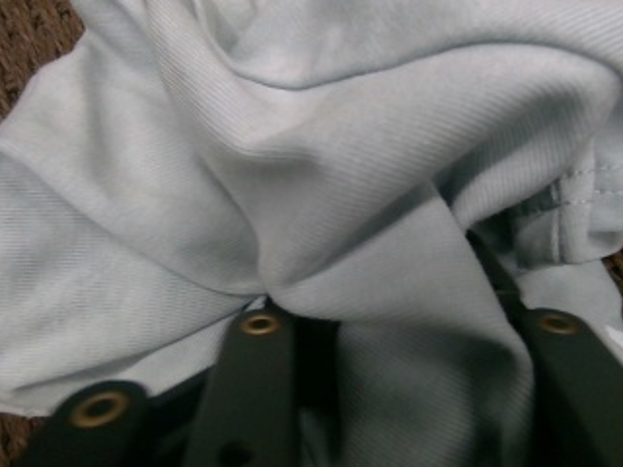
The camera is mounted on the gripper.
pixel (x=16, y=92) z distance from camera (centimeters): 17.2
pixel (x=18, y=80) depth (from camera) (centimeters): 17.3
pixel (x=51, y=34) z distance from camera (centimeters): 17.5
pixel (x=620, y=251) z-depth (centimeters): 13.1
